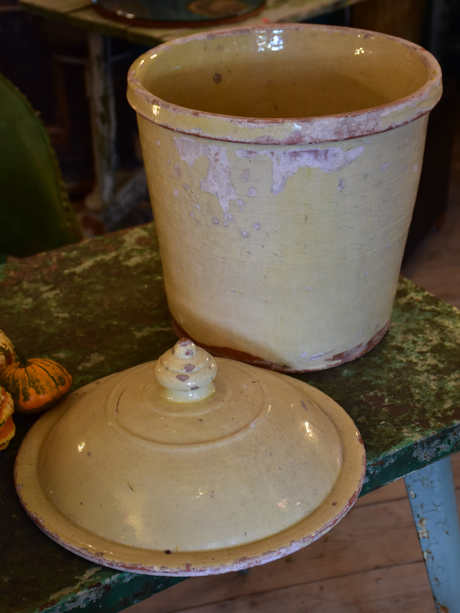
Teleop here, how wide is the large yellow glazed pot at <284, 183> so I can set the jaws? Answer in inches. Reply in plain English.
The width of the large yellow glazed pot at <284, 183> is 11.8 inches.

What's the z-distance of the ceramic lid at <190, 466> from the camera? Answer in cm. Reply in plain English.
The camera is separated from the ceramic lid at <190, 466> by 94.5 centimetres.

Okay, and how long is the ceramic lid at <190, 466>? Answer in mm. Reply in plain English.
Tip to tip, the ceramic lid at <190, 466> measures about 343 millimetres.

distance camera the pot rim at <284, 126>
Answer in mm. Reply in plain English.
Looking through the camera, the pot rim at <284, 126> is about 964 millimetres away.

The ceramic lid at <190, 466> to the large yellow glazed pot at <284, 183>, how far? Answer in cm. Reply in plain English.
The ceramic lid at <190, 466> and the large yellow glazed pot at <284, 183> are 30.4 centimetres apart.

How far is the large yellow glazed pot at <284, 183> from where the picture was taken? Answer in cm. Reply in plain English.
The z-distance from the camera to the large yellow glazed pot at <284, 183> is 100.7 centimetres.

